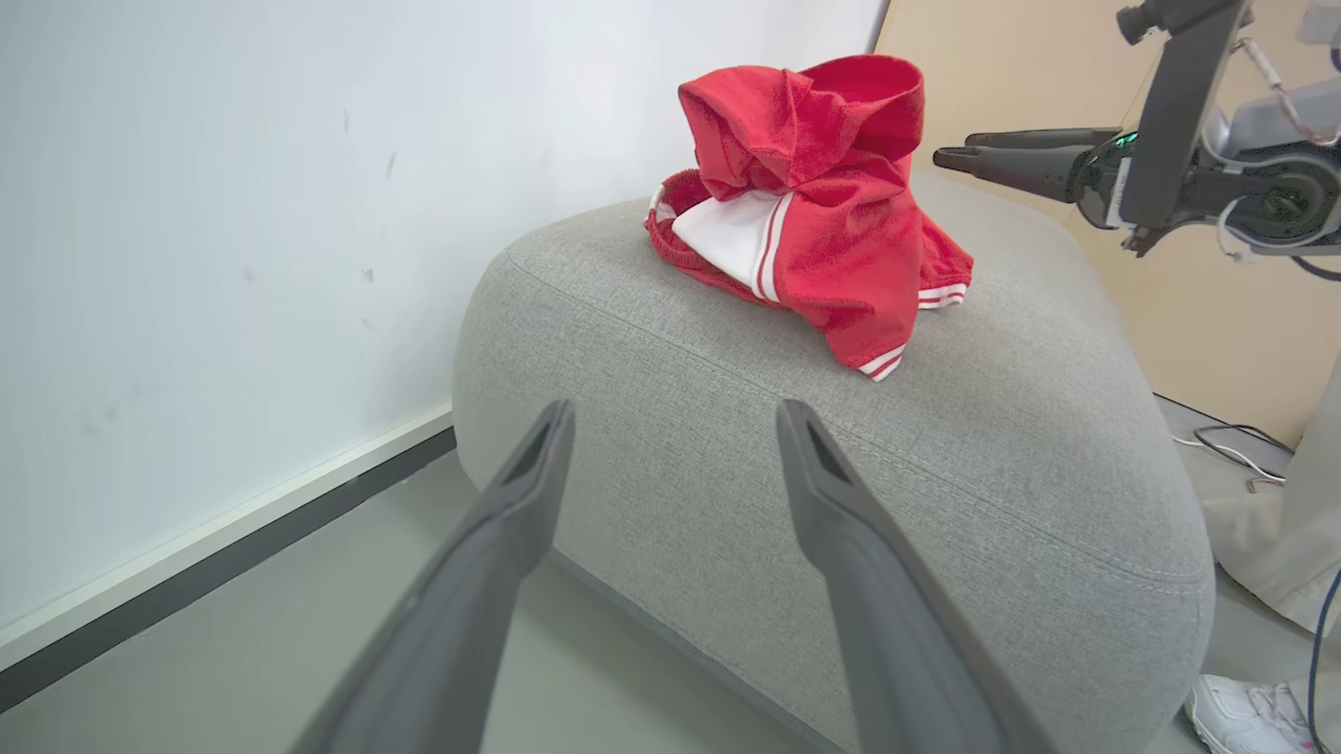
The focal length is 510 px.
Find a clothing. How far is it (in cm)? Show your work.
Position in the image: (828, 241)
Opposite edges: (759, 300), (899, 58)
Size in pixels = √((899 − 759)² + (300 − 58)²) = 280 px
Physical size ≈ 16.5 cm
Depth = focal length × physical size / size in pixels = 510 × 16.5 / 280 = 30.1 cm
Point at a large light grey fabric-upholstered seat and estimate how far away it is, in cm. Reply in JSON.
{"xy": [943, 472], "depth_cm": 28.0}
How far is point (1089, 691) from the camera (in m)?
0.254
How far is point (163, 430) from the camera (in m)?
0.350
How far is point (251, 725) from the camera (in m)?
0.358
